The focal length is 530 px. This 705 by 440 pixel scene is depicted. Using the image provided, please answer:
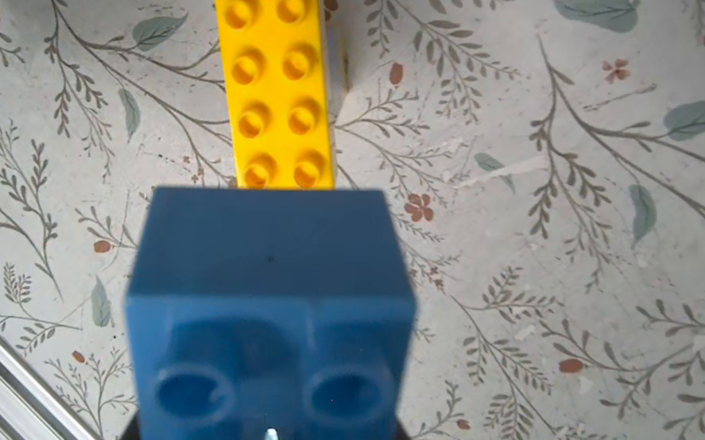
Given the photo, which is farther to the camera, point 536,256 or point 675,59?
point 536,256

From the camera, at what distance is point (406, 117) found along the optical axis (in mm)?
260

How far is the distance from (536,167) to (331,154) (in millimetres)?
133

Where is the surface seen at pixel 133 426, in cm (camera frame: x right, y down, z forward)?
(-3.5, 3.0, 8.6)

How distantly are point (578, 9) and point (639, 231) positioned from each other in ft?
0.325

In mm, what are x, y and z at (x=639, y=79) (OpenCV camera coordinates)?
(123, -59, 249)

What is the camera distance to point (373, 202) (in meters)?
0.065

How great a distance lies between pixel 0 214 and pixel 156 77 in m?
0.128

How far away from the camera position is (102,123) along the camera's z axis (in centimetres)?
26.9

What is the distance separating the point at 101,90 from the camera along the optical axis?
0.862 feet

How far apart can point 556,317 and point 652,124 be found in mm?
95

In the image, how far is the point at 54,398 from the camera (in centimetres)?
32.8

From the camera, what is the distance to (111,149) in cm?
27.3

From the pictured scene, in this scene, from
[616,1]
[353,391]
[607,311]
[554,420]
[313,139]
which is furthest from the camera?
[554,420]

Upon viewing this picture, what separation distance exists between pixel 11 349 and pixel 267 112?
0.267m

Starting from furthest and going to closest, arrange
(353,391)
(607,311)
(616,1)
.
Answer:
1. (607,311)
2. (616,1)
3. (353,391)

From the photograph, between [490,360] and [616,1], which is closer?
[616,1]

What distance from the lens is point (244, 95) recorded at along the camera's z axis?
159 mm

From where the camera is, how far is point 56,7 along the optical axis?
0.250m

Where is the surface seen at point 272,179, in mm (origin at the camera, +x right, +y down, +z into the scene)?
(-26, -13, 168)

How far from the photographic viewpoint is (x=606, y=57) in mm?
247

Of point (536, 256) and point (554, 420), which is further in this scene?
point (554, 420)

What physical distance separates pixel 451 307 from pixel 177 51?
7.26 inches
